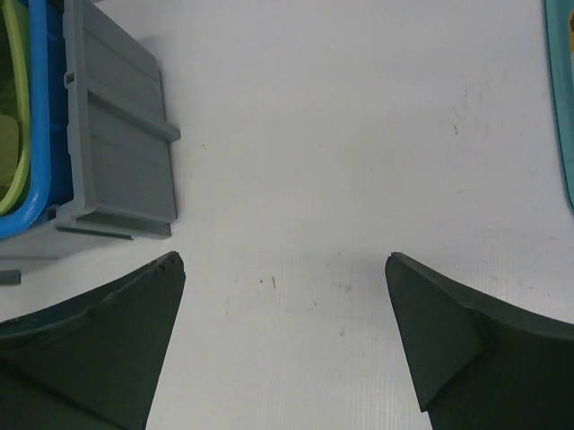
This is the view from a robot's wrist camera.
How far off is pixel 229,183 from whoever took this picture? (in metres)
0.461 m
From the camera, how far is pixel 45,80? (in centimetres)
33.9 cm
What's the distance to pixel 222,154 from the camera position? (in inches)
18.6 in
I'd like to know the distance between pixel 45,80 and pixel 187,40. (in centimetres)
25.2 cm
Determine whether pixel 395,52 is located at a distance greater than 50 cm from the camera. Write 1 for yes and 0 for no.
0
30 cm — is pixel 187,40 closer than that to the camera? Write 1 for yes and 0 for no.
0
